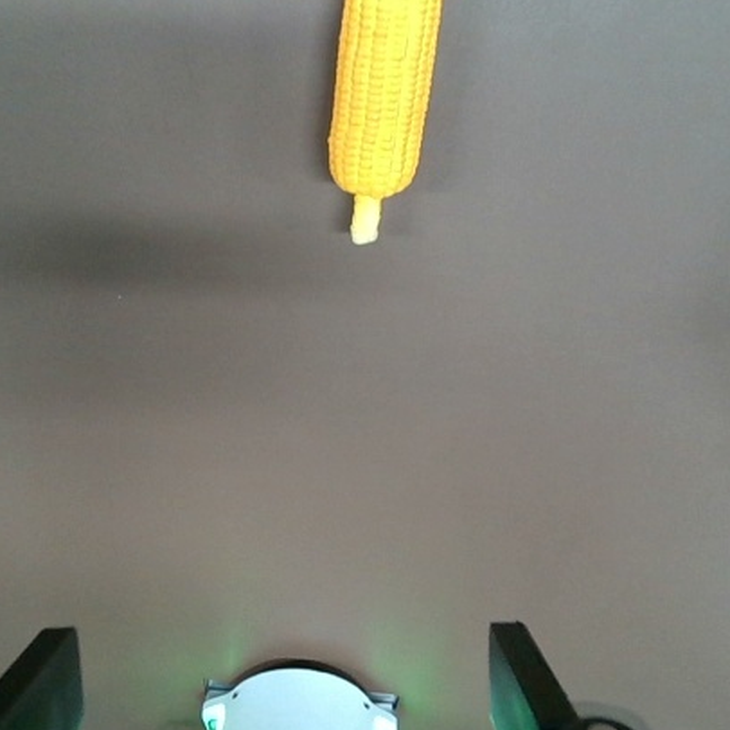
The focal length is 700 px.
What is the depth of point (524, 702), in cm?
12.1
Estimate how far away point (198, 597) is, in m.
0.593
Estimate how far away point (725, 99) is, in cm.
37.3
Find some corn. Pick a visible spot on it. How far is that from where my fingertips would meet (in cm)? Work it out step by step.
Where the fingertips would meet: at (287, 633), depth ~ 16.4 cm
Corn: at (387, 49), depth ~ 33.3 cm
Ahead = object depth - fingertip depth = 33.3 - 16.4 = 16.9 cm
Right of the fingertips ~ 3.7 cm
Down from the fingertips ~ -21.9 cm
Distance = sqrt(ahead**2 + right**2 + down**2) = sqrt(16.9**2 + 3.7**2 + (-21.9)**2) = 27.9 cm
